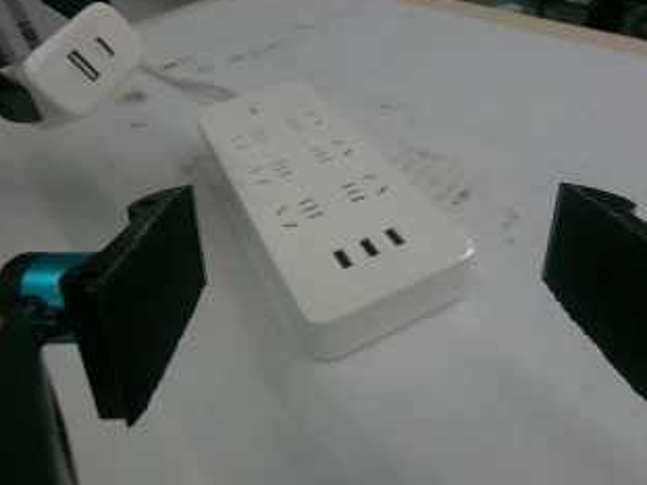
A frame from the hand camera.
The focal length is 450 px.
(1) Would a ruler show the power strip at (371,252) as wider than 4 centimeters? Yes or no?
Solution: Yes.
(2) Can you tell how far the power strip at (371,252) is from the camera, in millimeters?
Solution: Approximately 211 millimeters.
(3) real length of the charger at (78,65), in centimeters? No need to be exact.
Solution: Approximately 5 centimeters.
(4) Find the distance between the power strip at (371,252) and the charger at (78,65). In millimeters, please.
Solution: Approximately 143 millimeters.
